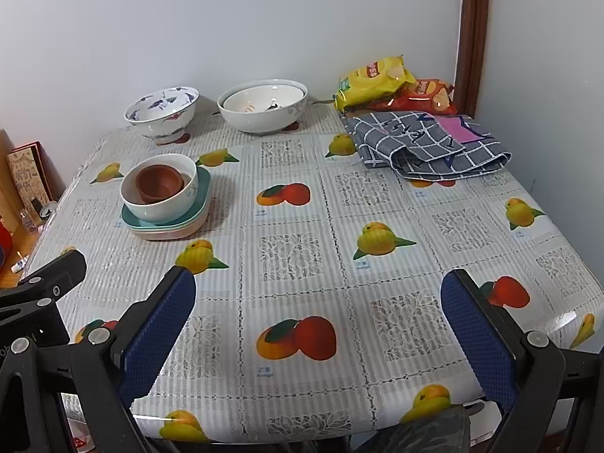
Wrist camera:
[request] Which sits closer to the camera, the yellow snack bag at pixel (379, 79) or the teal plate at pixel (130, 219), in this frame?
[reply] Of the two, the yellow snack bag at pixel (379, 79) and the teal plate at pixel (130, 219), the one nearest the camera is the teal plate.
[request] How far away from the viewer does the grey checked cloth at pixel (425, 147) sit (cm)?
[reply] Relative to the camera, the grey checked cloth at pixel (425, 147) sits at a depth of 54.2 cm.
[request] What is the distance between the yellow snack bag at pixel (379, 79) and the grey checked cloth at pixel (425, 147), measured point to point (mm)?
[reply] In the real scene, the yellow snack bag at pixel (379, 79) and the grey checked cloth at pixel (425, 147) are separated by 199 mm, point to point.
